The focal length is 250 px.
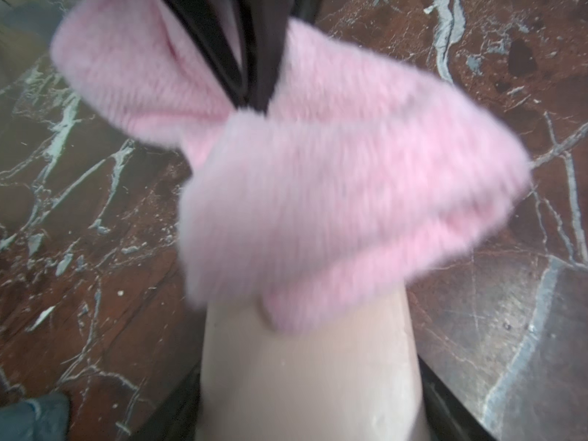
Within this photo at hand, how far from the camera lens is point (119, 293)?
142 mm

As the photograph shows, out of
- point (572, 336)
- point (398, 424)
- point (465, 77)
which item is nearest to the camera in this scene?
point (398, 424)

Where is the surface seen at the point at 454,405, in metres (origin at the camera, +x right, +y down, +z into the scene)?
(0.043, 0.046, 0.063)

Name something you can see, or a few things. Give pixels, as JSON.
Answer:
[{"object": "fluffy pink cloth", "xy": [338, 197]}, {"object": "pale beige eyeglass case", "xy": [308, 381]}]

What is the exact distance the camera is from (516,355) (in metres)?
0.091

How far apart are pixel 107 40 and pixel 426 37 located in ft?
0.584

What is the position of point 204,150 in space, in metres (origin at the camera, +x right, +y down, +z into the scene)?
(-0.031, -0.023, 0.090)

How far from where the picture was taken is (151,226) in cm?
15.4

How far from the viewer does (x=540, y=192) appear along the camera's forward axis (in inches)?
4.32

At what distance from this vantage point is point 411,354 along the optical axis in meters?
0.068

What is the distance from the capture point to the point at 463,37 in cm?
15.3

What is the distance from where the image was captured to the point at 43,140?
0.681 ft

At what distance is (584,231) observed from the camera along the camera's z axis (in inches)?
3.94

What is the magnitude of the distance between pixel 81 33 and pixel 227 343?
4.31 inches

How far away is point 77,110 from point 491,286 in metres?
0.305

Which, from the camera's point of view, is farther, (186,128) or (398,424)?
(186,128)

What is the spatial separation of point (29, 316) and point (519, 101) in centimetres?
29.8

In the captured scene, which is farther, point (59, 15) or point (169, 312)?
point (59, 15)
